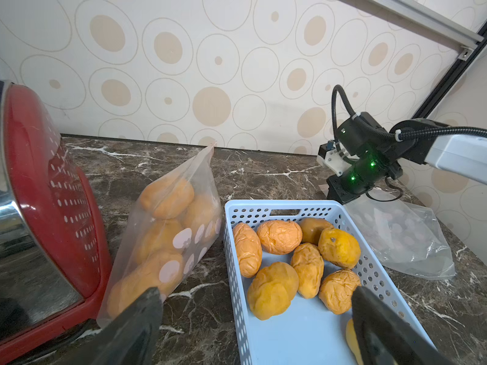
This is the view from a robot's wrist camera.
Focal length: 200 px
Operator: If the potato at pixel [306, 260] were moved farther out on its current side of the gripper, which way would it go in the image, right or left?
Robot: right
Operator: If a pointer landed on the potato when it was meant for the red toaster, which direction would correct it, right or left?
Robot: left
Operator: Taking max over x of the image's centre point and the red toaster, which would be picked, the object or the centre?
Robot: the centre
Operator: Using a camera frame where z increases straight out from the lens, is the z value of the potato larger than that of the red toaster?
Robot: yes
